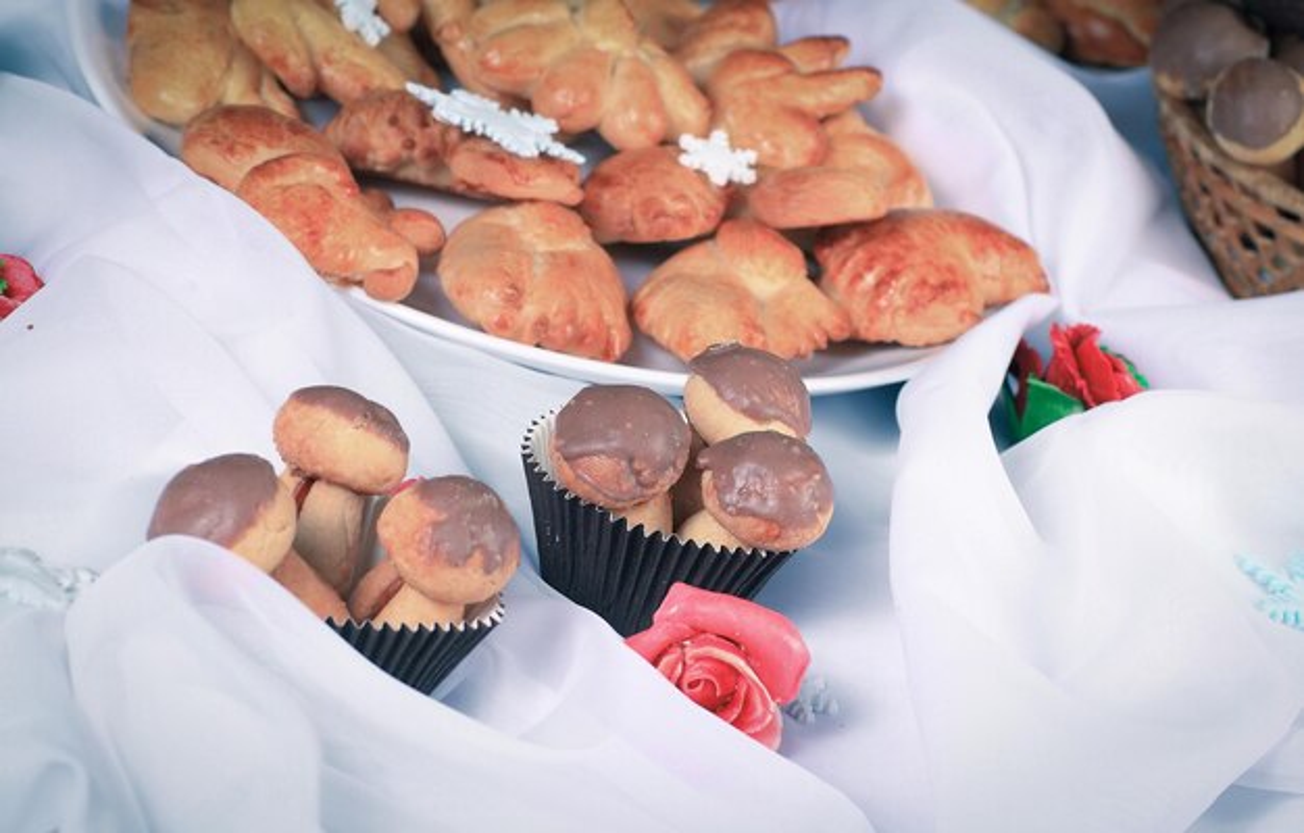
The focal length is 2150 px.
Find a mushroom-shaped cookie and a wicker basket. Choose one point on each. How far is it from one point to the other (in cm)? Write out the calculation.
Mushroom-shaped cookie: pixel (336, 471), depth ~ 47.0 cm
Wicker basket: pixel (1234, 207), depth ~ 68.0 cm
Offset in the image plane ~ 26.5 cm
Depth offset = 68.0 - 47.0 = 21.0 cm
Straight-line distance = sqrt(offset in the image plane**2 + depth offset**2) = sqrt(26.5**2 + 21.0**2) = 33.8 cm
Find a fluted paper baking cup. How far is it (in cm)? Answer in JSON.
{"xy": [623, 550], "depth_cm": 51.3}
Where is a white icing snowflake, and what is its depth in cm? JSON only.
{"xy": [496, 123], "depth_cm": 63.3}
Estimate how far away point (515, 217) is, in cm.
61.9
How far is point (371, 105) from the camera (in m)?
0.63
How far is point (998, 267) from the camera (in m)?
0.66
